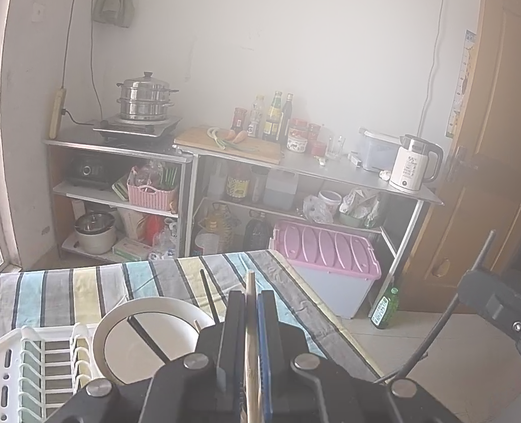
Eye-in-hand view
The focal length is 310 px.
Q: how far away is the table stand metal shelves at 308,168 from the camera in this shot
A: 1.28 metres
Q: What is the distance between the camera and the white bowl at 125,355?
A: 0.30 metres
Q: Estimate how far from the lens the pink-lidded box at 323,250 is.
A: 1.49 metres
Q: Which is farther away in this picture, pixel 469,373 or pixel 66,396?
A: Pixel 469,373
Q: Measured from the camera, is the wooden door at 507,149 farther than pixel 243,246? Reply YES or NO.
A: NO
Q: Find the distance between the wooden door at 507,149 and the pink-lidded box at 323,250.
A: 1.12 metres
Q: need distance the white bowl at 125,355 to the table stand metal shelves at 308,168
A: 1.09 metres
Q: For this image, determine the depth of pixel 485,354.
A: 1.37 metres
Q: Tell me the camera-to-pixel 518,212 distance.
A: 1.37 metres
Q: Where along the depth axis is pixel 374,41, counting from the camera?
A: 1.39 metres
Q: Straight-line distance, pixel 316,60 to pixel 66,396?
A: 1.64 metres
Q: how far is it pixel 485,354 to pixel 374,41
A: 1.89 metres
